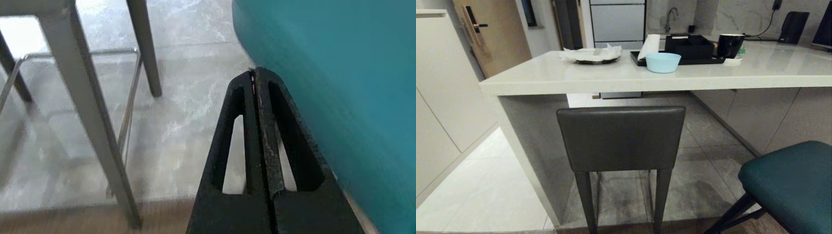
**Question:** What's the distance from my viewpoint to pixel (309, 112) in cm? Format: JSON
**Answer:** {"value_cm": 26.1}

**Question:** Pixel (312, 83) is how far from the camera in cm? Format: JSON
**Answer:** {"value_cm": 25.2}

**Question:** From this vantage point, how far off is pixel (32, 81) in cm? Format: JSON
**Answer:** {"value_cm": 119.2}

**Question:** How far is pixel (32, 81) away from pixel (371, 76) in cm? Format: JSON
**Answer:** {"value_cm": 117.0}

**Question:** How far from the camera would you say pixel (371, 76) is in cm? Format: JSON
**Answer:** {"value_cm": 22.8}

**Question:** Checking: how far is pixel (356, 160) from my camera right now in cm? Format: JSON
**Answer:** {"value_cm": 22.0}

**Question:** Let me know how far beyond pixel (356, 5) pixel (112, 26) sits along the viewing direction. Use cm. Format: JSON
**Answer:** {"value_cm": 112.1}

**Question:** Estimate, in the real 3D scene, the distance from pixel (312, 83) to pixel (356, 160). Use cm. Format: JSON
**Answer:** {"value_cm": 6.1}

